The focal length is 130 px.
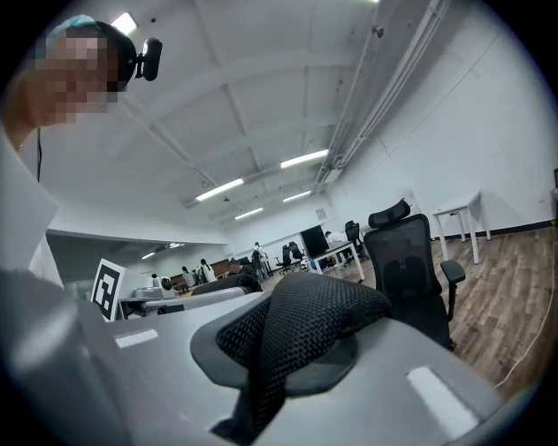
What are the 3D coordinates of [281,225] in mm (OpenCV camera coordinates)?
(110, 112, 5520)

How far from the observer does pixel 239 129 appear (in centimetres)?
254.5

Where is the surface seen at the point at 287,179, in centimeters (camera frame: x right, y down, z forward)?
(35.2, -172.8, 517.1)

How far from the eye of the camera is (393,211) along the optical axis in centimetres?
88.5

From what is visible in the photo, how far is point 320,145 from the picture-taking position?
12.665ft

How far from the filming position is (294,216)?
5565 mm

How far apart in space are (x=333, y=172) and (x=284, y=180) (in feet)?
6.20

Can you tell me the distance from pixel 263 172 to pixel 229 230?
9.595ft

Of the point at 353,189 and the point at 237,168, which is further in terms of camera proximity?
the point at 353,189

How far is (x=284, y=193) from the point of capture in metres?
5.62

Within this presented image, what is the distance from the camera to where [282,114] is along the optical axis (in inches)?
98.89

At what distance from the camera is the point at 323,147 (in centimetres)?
403.4

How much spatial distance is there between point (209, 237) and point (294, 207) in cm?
365.5

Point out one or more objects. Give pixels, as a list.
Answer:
- chair (411, 267)

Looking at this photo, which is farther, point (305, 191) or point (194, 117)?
point (305, 191)

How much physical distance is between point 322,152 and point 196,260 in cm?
609.8

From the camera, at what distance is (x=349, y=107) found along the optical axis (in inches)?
93.83

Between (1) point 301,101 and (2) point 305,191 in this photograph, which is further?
(2) point 305,191
